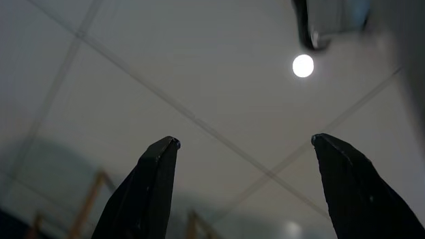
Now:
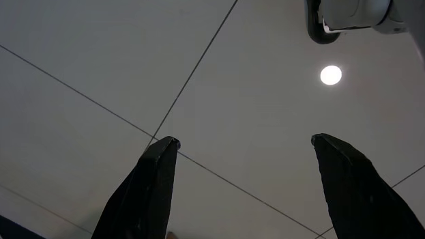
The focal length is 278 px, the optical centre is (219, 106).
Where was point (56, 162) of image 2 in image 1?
out of view
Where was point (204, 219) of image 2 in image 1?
hidden
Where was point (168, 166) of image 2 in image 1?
on the gripper
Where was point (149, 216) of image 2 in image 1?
on the gripper
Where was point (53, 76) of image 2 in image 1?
out of view
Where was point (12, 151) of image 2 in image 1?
out of view
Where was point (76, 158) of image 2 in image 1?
out of view
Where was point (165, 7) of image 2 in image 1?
out of view
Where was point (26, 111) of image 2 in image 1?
out of view
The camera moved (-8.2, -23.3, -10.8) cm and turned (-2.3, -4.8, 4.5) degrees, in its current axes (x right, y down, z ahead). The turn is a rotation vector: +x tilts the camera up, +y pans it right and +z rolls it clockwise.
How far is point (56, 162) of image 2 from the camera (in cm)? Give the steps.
Same point in image 1: out of view, so can't triangulate
Estimated depth ~ 87.2 cm
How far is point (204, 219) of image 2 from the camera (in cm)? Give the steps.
Same point in image 1: hidden, so can't triangulate
Estimated depth ~ 88.8 cm
